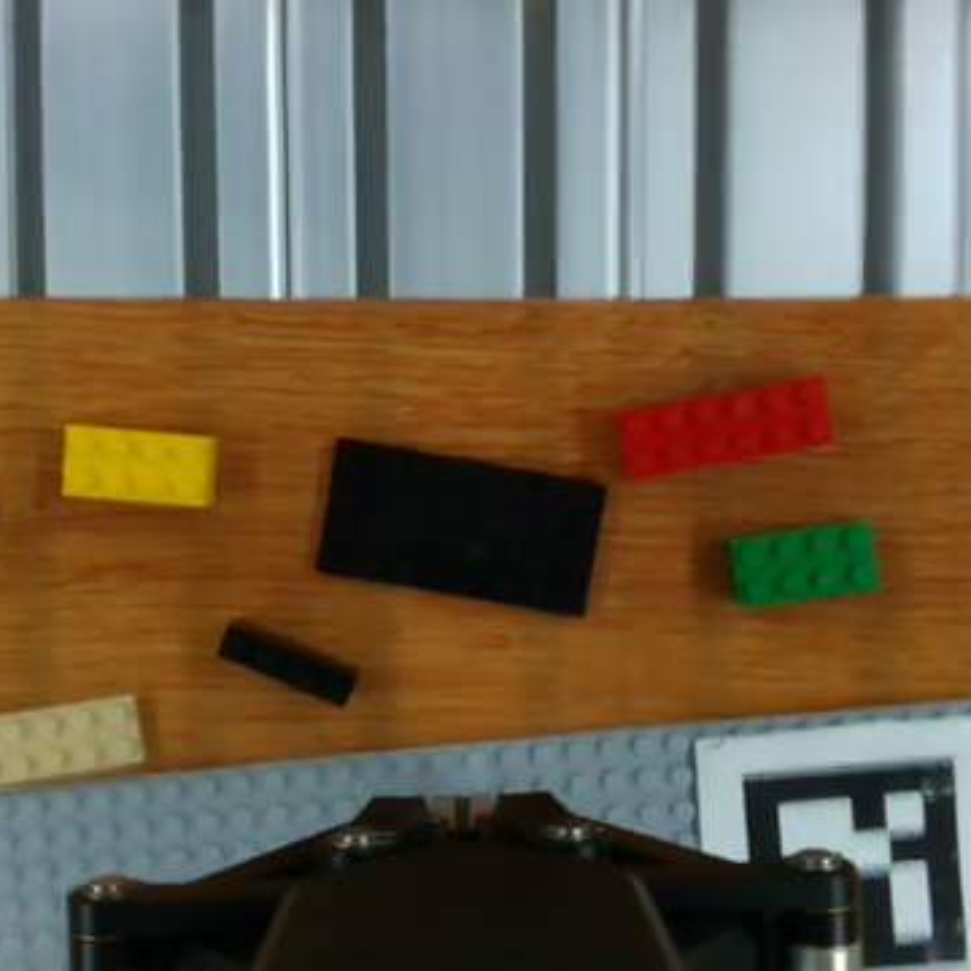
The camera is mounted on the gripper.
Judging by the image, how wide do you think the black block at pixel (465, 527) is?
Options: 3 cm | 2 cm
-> 3 cm
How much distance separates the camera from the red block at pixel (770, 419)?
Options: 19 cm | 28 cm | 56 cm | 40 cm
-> 28 cm
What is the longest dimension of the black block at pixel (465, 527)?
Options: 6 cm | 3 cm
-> 6 cm
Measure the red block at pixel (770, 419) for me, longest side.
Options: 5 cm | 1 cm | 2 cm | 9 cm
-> 5 cm
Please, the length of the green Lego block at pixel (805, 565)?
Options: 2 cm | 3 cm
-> 3 cm
